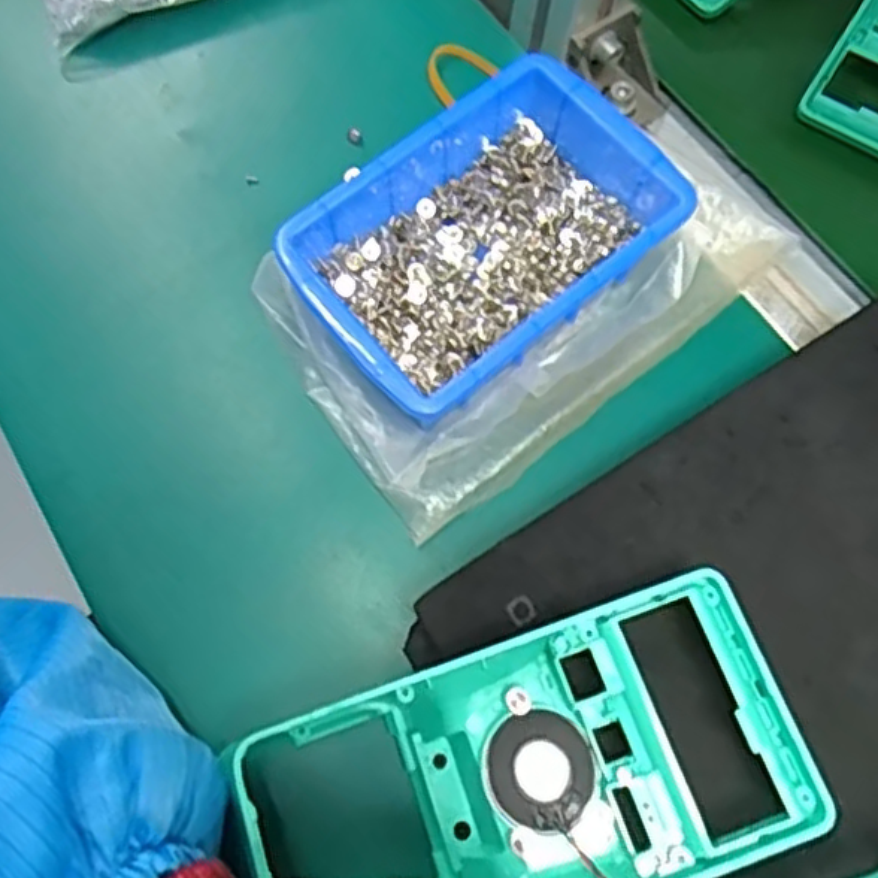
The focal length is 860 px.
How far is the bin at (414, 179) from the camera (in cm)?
35.9
